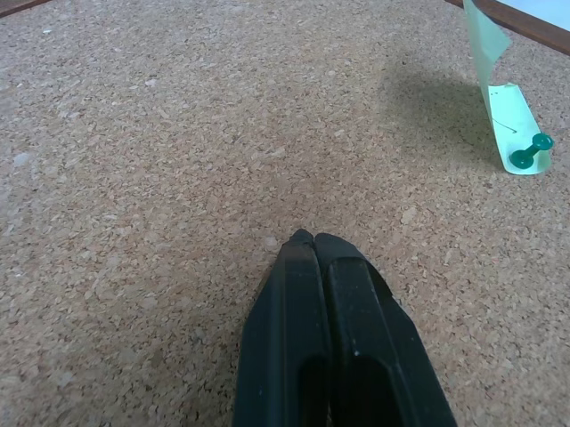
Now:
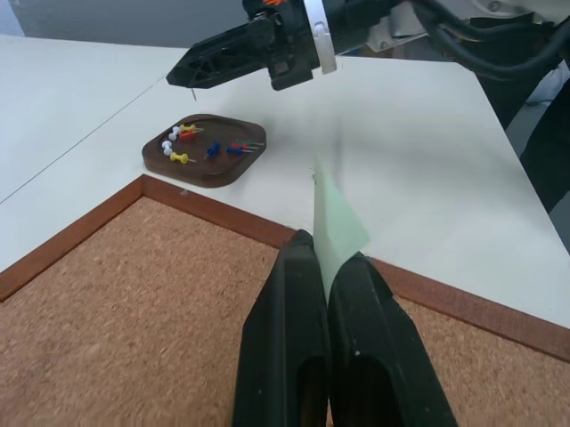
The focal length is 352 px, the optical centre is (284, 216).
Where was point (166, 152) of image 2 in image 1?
out of view
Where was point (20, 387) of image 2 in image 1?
[178, 16]
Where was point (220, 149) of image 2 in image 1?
out of view
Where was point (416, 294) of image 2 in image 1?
[542, 37]
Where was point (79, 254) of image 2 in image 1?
out of view
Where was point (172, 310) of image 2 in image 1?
[306, 0]
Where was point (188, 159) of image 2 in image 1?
out of view
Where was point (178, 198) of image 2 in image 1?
out of view
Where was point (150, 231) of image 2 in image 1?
out of view
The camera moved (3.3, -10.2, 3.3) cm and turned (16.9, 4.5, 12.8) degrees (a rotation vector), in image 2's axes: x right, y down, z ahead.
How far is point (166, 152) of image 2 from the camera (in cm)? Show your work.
Match in image 1: out of view, so can't triangulate
Depth: about 28.8 cm
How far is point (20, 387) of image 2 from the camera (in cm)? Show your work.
Match in image 1: (178, 16)
Lens distortion: small
Corrected for the turn = (178, 16) rotated by (-16.9, -4.5, -12.8) degrees = (132, 160)
Disparity in y = 160 - 387 = -227 px
Pixels from centre = 160 - 216 = -56 px
Depth = (focal length * move down - pixels from centre * move ahead) / disparity = (352 * (-10.2) - (-56) * 3.3) / (-227) = (-3590.4 - (-184.8)) / (-227) = -3405.6 / (-227) = 15.0 cm
